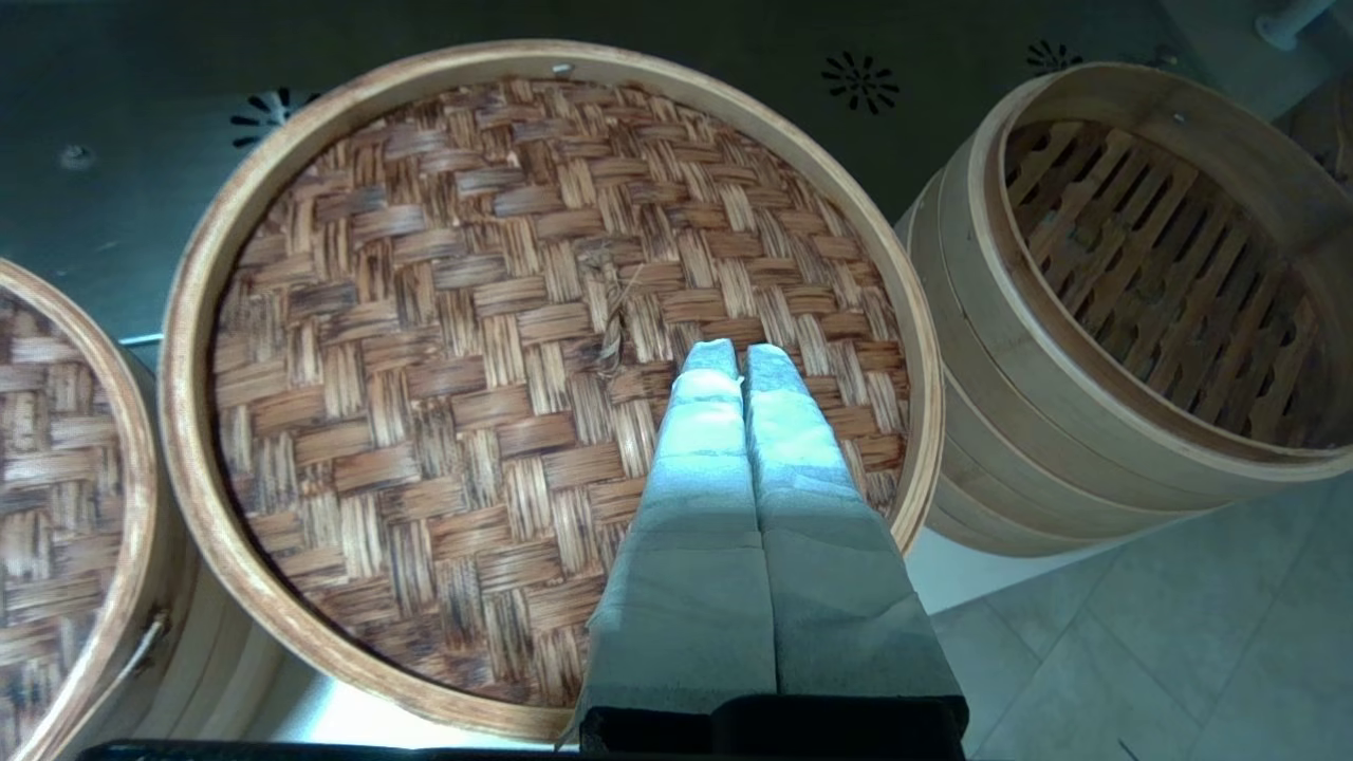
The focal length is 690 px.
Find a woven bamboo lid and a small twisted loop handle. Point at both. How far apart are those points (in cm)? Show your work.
Woven bamboo lid: at (551, 358), depth ≈ 23.0 cm
Small twisted loop handle: at (611, 318), depth ≈ 23.3 cm
Gap across the image ≈ 2.4 cm
Depth gap = 23.3 − 23.0 = 0.3 cm
Straight-line distance = √(gap across the image² + depth gap²) = √(2.4² + 0.3²) = 2.4 cm
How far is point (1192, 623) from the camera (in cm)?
147.5
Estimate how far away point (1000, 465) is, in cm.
38.9
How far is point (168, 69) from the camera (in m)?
0.50
